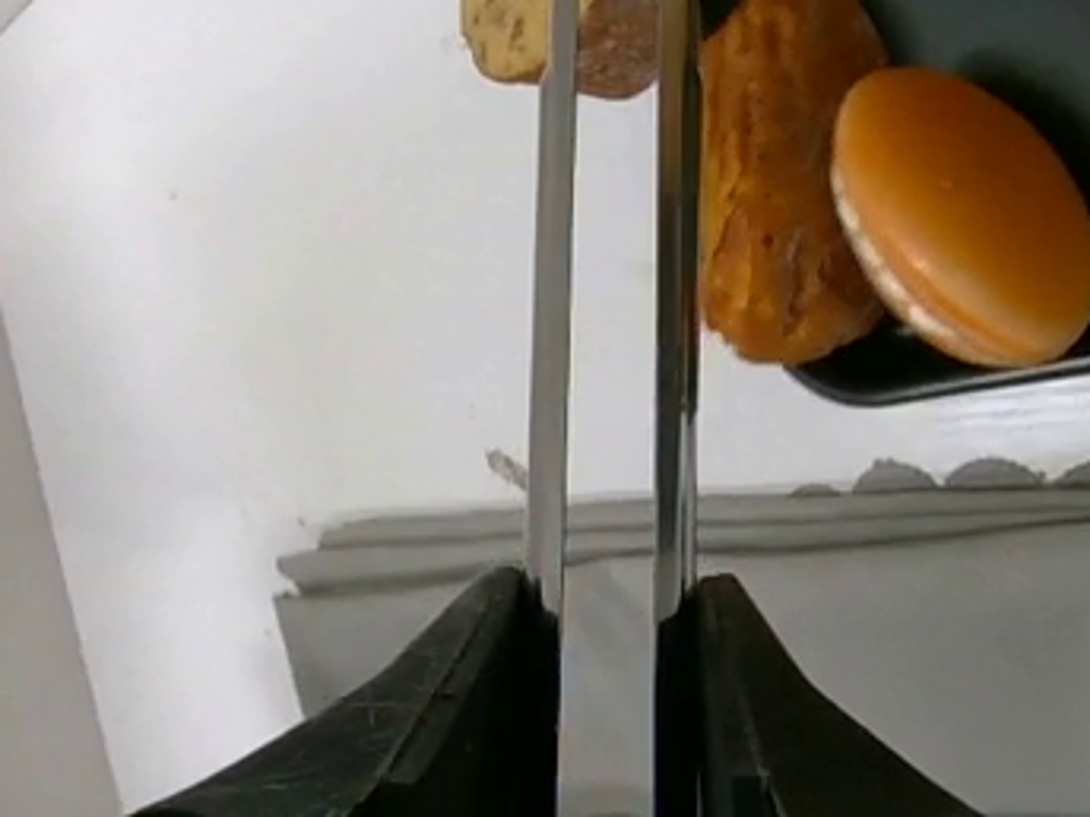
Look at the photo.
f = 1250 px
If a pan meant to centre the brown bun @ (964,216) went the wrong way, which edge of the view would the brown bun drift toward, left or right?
Right.
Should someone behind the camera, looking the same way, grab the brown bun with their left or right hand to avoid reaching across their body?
Right.
